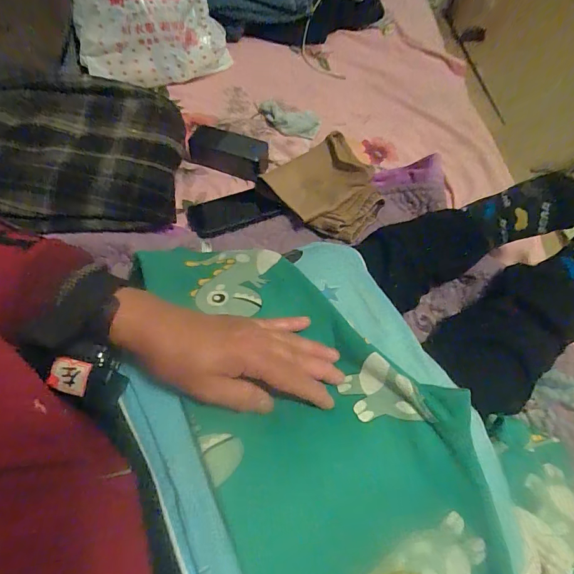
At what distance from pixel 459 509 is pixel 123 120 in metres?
0.62

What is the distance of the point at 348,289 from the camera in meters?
0.38

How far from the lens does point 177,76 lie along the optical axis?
770 mm

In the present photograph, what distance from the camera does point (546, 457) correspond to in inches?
15.16

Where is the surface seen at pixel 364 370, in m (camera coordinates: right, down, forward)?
(0.063, 0.068, 0.310)

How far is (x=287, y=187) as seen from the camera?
613mm

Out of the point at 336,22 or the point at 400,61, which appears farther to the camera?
the point at 336,22

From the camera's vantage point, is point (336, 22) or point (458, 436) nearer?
point (458, 436)

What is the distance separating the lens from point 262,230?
1.900 ft

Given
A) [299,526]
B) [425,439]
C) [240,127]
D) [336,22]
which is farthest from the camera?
[336,22]

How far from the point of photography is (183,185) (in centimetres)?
63.6

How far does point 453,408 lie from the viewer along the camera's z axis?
0.934 ft

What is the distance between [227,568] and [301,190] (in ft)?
1.62

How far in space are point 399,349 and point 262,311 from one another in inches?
4.98

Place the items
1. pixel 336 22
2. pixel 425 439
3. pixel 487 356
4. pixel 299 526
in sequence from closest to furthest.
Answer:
1. pixel 299 526
2. pixel 425 439
3. pixel 487 356
4. pixel 336 22

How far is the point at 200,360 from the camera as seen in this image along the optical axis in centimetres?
26.7

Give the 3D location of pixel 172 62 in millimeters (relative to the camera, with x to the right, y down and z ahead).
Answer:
(-228, -446, 757)

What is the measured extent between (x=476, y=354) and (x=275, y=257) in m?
0.28

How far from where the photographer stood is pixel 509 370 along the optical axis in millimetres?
444

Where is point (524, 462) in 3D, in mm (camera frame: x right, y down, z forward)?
(226, 167, 363)

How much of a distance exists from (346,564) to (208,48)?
0.87m

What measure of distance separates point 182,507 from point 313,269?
236 mm

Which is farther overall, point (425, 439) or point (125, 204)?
point (125, 204)
